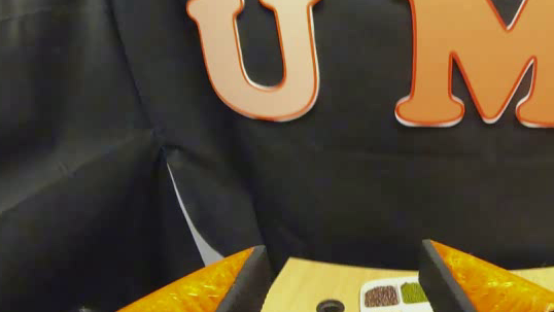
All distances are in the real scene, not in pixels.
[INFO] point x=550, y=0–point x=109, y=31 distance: 0.94 m.
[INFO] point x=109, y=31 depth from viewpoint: 0.72 m.
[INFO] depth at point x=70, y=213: 0.62 m.
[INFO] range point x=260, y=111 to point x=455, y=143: 0.39 m.
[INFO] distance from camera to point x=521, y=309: 0.07 m.
